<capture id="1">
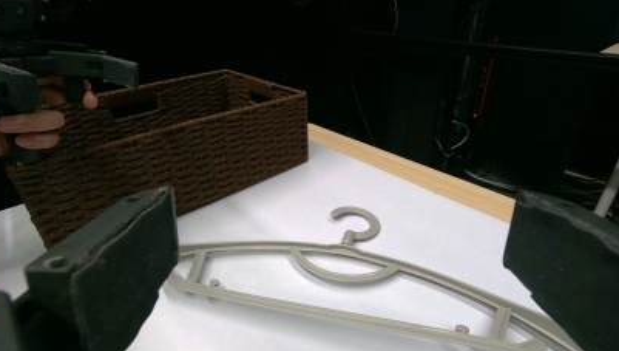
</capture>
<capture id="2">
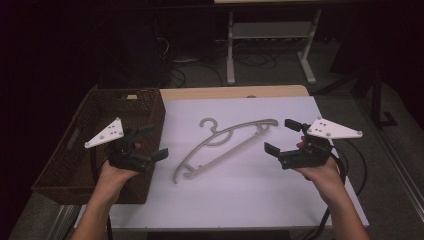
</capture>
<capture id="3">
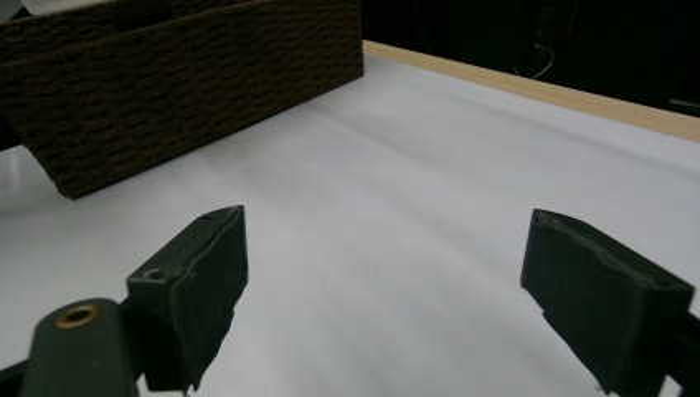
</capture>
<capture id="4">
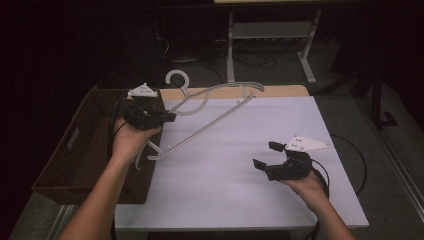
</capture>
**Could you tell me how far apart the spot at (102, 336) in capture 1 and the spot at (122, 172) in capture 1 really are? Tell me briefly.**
Best guess: 38.0 centimeters.

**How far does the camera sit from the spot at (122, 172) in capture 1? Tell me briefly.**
I'd say 39.2 centimeters.

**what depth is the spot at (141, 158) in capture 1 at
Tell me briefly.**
40.0 centimeters.

